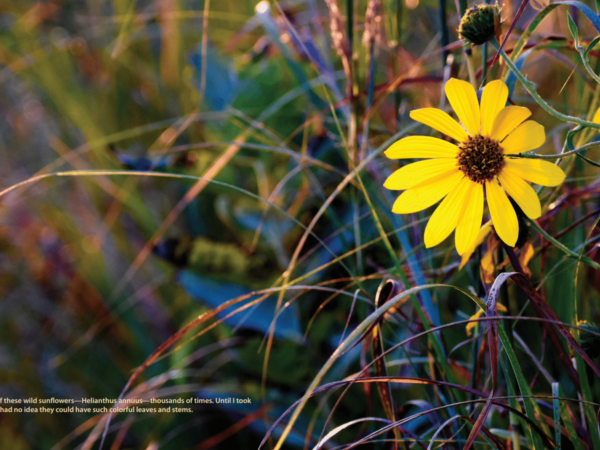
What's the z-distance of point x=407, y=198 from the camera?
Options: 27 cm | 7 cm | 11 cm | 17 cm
27 cm
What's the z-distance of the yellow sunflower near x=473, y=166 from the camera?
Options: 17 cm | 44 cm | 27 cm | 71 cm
27 cm
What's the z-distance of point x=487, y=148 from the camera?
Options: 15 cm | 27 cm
27 cm
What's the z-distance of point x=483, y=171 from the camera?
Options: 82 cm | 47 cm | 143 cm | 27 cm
27 cm
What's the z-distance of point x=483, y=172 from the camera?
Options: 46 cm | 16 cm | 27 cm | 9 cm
27 cm
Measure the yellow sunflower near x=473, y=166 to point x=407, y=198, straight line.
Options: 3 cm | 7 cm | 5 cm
3 cm
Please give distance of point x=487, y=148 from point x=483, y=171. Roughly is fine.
1 cm
